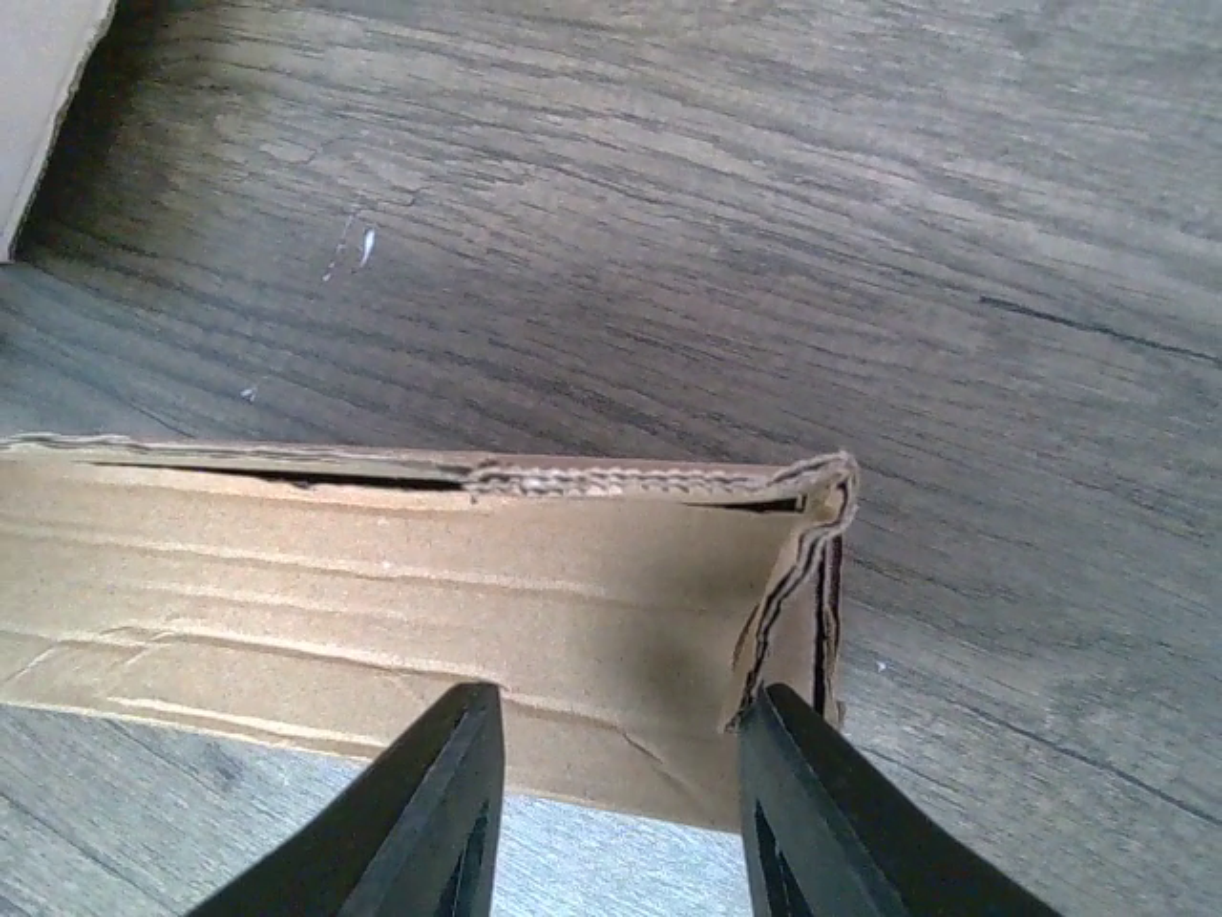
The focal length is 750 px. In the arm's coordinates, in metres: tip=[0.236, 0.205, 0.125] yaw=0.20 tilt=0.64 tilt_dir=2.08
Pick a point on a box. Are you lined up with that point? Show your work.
Box: pixel (294, 597)
Going straight down, the gripper lands at: (713, 652)
Gap right in the picture ≈ -0.066 m
Gap up in the picture ≈ 0.015 m
Picture right, in the arm's axes = (cos(yaw), sin(yaw)) = (cos(0.20), sin(0.20)) = (0.980, 0.199)
Picture up, in the arm's axes = (-sin(yaw), cos(yaw)) = (-0.199, 0.980)
Move = gap right × picture right + gap up × picture up = -0.066 × (0.980, 0.199) + 0.015 × (-0.199, 0.980) = (-0.068, 0.002) m
New position = tip + move = (0.236, 0.205) + (-0.068, 0.002) = (0.168, 0.207) m
Length of the move = √((-0.068)² + 0.002²) = 0.068 m
Lined up (within 0.02 m)? 0.068 ≥ 0.02, so no
